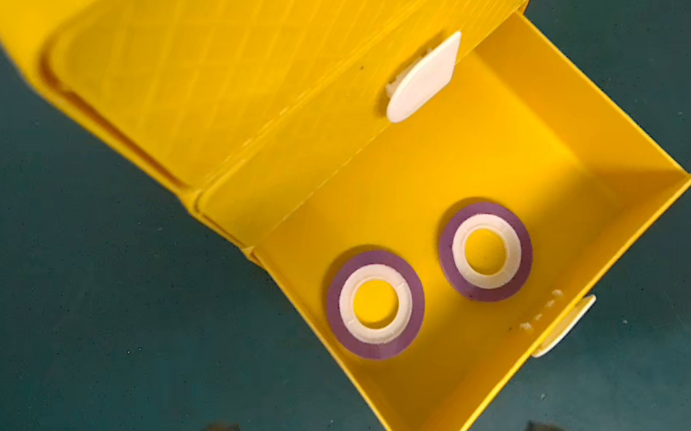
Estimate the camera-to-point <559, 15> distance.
31.0 cm

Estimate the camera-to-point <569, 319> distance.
21.2 cm

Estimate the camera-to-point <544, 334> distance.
20.3 cm

